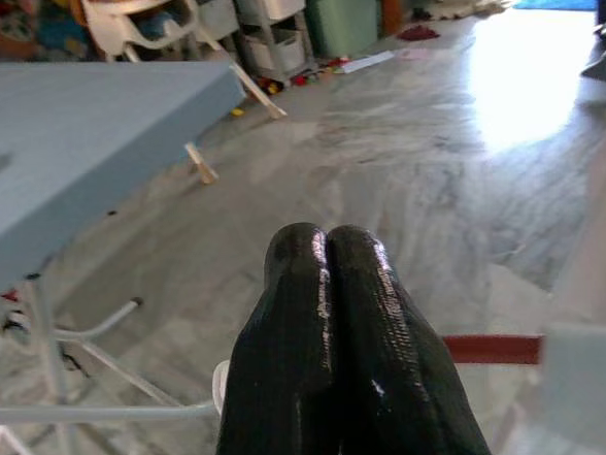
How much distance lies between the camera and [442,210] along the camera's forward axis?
1.199 m

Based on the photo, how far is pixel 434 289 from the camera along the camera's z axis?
3.334ft

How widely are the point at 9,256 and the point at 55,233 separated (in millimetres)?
39

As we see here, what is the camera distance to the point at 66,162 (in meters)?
0.403

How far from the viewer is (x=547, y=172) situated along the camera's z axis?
1222mm

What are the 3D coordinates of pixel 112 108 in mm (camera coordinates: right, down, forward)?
(-227, -141, 485)

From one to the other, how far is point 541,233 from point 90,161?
1.070 m

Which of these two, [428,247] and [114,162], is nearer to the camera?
[114,162]

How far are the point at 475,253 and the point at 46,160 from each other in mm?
972

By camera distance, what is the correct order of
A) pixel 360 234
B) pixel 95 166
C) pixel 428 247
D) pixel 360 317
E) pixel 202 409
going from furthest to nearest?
pixel 428 247 > pixel 202 409 > pixel 95 166 > pixel 360 234 > pixel 360 317

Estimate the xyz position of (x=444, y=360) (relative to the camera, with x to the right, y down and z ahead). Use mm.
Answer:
(22, 20, 64)

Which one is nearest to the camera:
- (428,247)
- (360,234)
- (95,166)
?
(360,234)

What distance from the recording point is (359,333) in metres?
0.065

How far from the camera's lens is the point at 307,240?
0.085 meters

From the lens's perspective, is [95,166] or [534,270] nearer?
[95,166]

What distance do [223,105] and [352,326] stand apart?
0.468m

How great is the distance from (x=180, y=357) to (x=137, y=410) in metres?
0.311

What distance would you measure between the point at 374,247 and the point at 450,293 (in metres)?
0.986

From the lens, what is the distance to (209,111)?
0.479 metres

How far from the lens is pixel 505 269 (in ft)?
3.334

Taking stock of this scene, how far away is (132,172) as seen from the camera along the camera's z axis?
415 mm

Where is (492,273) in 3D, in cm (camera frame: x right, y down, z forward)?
(46.4, 11.3, 101.6)

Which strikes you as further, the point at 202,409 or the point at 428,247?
the point at 428,247
